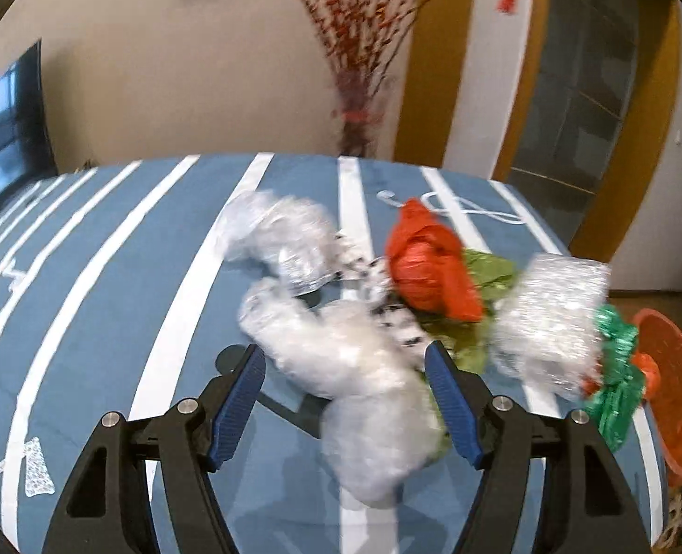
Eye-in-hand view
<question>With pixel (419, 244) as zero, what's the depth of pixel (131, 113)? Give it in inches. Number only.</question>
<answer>19</answer>
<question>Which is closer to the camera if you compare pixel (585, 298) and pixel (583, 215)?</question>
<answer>pixel (585, 298)</answer>
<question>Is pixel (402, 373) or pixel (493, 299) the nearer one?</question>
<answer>pixel (402, 373)</answer>
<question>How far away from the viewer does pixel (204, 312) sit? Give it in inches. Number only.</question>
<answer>8</answer>
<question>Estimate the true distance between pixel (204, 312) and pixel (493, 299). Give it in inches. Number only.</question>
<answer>9</answer>
